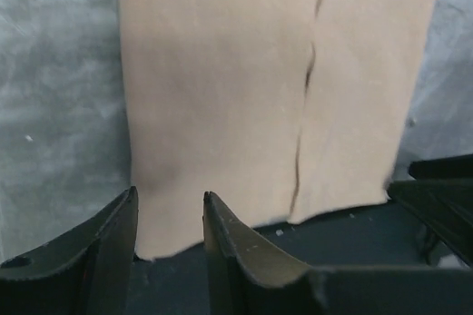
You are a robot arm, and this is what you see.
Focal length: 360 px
How far do the arm's fingertips sit from the tan cloth at [218, 8], in m? Reply in plain English. -> Estimated at 0.108 meters.
